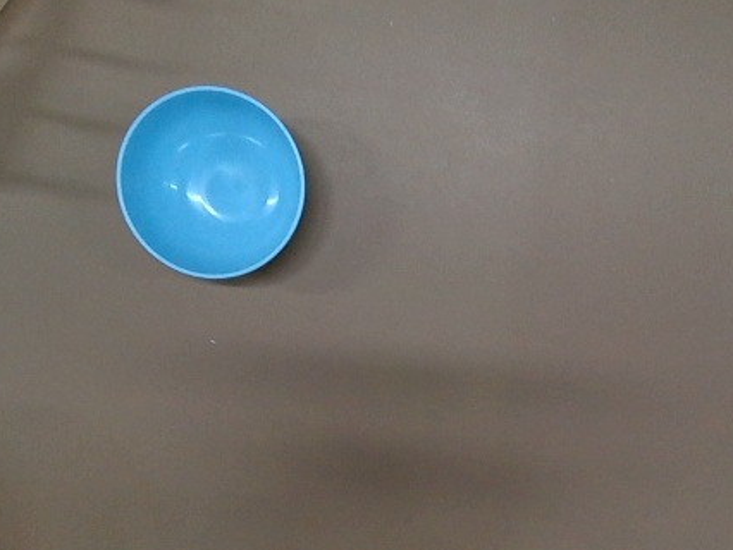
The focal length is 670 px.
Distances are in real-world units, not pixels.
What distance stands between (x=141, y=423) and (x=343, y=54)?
1.116 feet

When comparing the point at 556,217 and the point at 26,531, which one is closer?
the point at 556,217

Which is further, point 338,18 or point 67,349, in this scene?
point 67,349

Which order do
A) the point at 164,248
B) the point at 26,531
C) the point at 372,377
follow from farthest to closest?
the point at 26,531 → the point at 372,377 → the point at 164,248

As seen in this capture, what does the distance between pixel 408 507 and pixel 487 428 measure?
0.314ft

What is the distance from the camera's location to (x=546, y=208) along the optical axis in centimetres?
52.1

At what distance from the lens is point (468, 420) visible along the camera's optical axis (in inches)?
21.16

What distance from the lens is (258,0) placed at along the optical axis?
535mm

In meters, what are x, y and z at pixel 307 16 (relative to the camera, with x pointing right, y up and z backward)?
(-0.043, 0.195, -0.532)

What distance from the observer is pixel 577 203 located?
51.8cm

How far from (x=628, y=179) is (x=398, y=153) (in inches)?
7.16

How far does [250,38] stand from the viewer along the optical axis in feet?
1.76

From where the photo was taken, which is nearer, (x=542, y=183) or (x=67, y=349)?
(x=542, y=183)

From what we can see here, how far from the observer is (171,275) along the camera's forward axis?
0.56 meters

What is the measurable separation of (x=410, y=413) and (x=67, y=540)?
316 mm

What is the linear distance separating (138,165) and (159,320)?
0.13m

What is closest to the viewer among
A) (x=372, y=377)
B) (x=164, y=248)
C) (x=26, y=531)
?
(x=164, y=248)

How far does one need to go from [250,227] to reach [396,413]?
18.8cm

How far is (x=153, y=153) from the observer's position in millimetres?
514

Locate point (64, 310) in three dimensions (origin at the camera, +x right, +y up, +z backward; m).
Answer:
(-0.243, -0.030, -0.568)

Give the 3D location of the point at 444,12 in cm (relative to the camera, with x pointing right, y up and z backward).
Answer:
(6.1, 19.8, -52.1)

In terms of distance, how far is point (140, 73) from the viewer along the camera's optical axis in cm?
54.9

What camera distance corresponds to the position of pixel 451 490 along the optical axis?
54.2 cm
